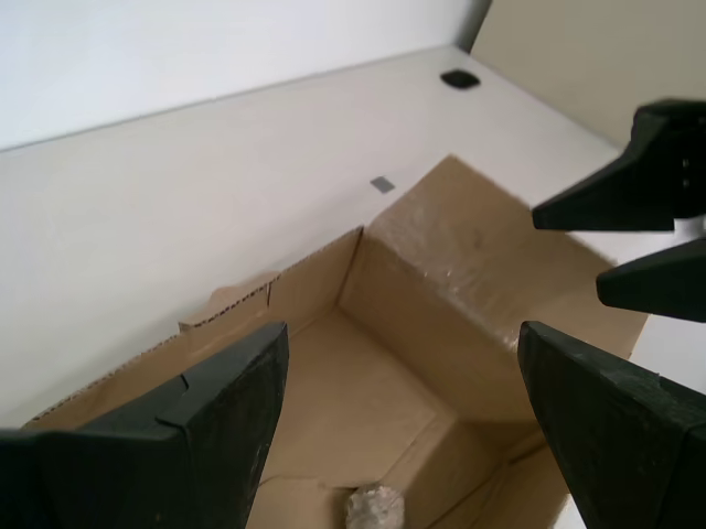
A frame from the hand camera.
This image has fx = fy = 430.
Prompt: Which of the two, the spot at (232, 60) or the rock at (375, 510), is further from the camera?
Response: the spot at (232, 60)

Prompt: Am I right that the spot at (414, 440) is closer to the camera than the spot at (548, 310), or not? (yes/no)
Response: no

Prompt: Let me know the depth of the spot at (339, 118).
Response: ~23.7 in

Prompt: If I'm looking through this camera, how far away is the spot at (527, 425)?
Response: ~12.0 in

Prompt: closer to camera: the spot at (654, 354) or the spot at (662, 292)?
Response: the spot at (662, 292)

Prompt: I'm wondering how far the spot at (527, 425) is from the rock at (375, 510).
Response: ~4.8 in

